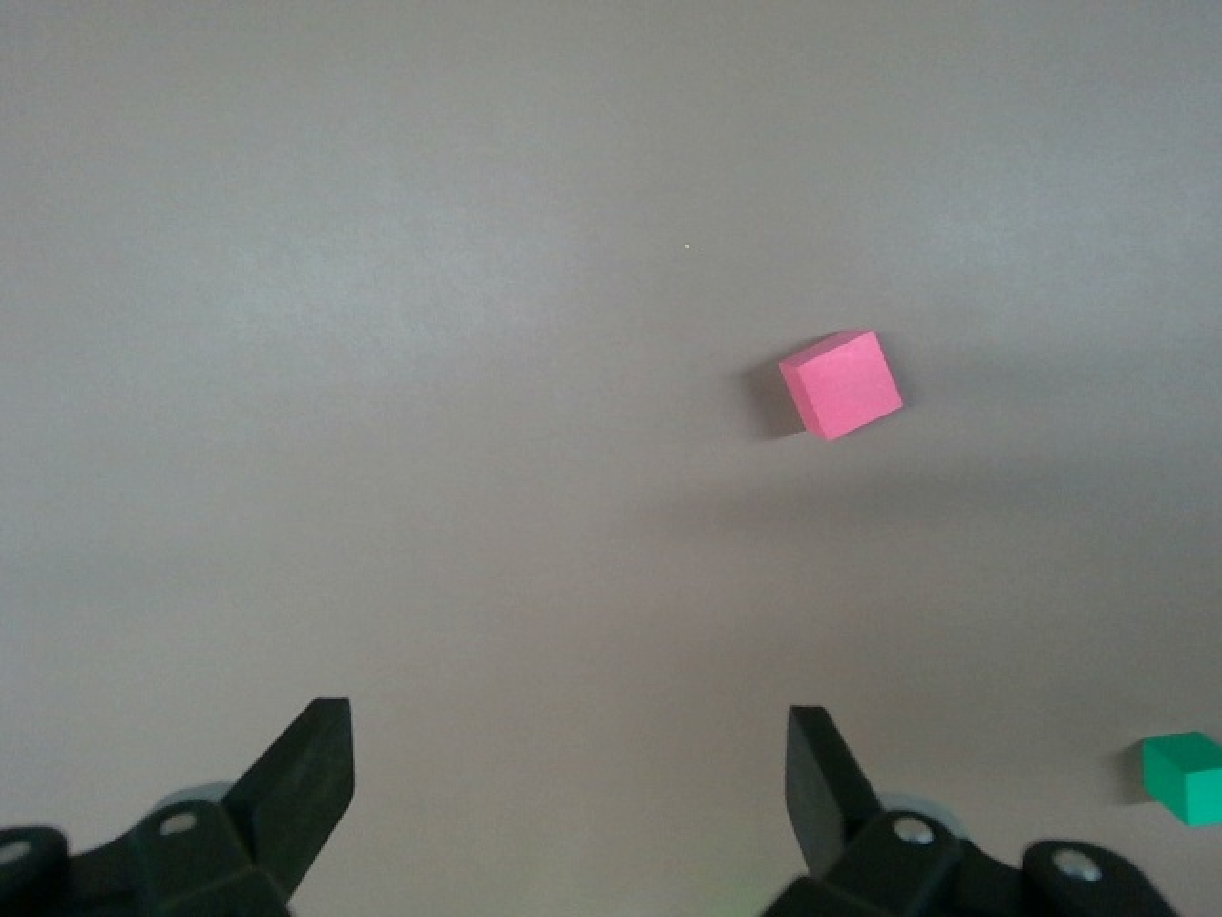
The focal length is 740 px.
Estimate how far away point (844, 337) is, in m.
0.550
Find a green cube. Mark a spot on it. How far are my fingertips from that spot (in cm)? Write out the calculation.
Where the fingertips would meet: at (570, 746), depth ≈ 16.4 cm
Green cube: at (1180, 765), depth ≈ 60.0 cm
Forward = object depth - fingertip depth = 60.0 - 16.4 = 43.6 cm
Right of the fingertips ≈ 47.1 cm
Down from the fingertips ≈ 18.2 cm
Distance = sqrt(forward^2 + right^2 + down^2) = sqrt(43.6^2 + 47.1^2 + 18.2^2) = 66.7 cm
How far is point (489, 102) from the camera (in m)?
0.544
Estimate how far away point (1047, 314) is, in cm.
57.0
